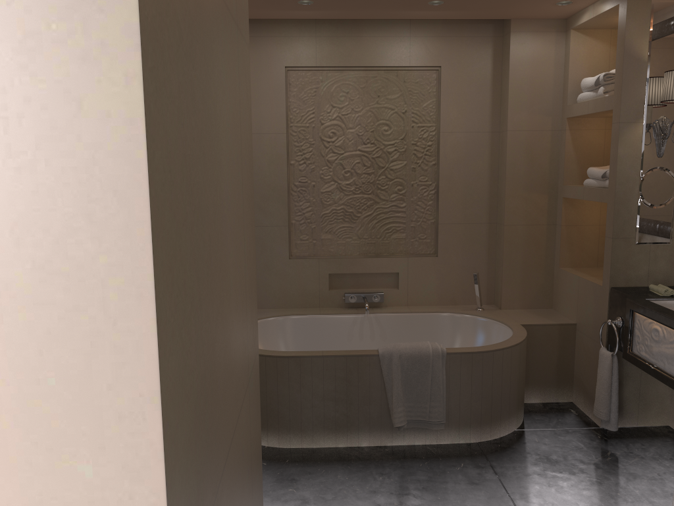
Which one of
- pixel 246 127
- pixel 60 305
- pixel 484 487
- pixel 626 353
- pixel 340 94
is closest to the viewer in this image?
pixel 60 305

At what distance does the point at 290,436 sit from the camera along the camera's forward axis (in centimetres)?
325

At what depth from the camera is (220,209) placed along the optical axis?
78cm

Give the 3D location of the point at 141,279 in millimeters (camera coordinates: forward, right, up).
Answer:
(449, -151, -20)

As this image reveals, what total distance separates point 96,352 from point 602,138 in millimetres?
4055

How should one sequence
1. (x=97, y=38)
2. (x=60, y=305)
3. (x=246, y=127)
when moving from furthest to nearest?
(x=246, y=127), (x=60, y=305), (x=97, y=38)

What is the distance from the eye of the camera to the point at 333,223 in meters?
4.16

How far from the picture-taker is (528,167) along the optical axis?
3988 millimetres

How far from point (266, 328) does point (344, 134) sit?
4.75ft

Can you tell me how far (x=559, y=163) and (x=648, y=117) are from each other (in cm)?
81

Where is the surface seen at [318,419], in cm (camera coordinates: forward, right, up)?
(323, -10, -92)

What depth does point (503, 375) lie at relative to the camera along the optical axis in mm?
3309

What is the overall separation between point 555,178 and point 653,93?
0.92 meters

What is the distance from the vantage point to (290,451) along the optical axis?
3.22 metres

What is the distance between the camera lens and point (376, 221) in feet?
13.7

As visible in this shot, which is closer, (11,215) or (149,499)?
(11,215)

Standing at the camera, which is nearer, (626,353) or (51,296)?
(51,296)

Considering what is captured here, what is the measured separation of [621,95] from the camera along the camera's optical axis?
319 cm

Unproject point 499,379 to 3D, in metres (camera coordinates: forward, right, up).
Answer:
(3.30, 0.92, -0.72)

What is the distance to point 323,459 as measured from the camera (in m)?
3.13

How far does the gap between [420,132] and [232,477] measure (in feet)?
11.6

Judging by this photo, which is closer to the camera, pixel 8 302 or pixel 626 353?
pixel 8 302

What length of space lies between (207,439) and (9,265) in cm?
31
